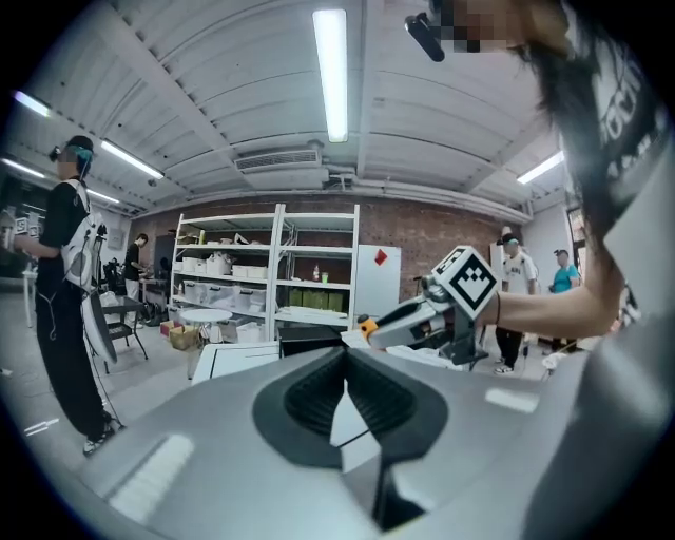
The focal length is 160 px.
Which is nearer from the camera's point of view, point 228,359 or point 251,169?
point 228,359

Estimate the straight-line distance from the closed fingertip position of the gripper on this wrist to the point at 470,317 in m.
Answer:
0.162

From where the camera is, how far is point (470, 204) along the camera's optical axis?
2.319 meters

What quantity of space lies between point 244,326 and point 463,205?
409.7 cm

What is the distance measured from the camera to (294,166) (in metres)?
2.089

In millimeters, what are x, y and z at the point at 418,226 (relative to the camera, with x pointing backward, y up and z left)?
(-2574, 758, -1349)

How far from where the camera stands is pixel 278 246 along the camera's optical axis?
6.329ft

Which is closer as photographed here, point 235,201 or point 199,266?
point 199,266

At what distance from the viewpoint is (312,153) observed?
1847mm

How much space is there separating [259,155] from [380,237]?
2243mm

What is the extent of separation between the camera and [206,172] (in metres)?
2.311

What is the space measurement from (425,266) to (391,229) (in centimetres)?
85.5

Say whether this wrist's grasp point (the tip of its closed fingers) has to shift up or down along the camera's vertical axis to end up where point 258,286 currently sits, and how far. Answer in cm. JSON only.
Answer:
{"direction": "down", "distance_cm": 19.8}

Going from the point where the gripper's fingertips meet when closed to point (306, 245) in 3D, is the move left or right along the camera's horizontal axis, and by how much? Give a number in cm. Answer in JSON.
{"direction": "left", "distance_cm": 57.6}

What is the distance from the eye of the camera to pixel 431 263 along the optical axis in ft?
8.292

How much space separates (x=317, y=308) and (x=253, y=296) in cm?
85.3

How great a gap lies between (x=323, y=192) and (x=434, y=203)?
77.04 inches

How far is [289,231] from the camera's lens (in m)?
2.534

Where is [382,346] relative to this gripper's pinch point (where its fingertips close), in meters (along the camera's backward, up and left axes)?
(-0.108, -0.060, -0.053)

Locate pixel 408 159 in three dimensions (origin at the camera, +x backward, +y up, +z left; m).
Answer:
(-2.076, 1.706, -1.051)

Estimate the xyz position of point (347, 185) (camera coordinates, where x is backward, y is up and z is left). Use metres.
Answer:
(-2.468, 1.409, -0.111)

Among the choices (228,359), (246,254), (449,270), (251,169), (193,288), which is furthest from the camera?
(246,254)

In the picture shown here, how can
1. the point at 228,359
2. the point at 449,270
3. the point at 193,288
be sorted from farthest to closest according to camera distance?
the point at 193,288 → the point at 228,359 → the point at 449,270

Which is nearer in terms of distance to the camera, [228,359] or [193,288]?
[228,359]

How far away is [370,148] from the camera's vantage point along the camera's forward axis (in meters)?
1.958

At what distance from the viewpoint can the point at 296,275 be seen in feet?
8.271

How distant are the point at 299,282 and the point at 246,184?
268.5 cm
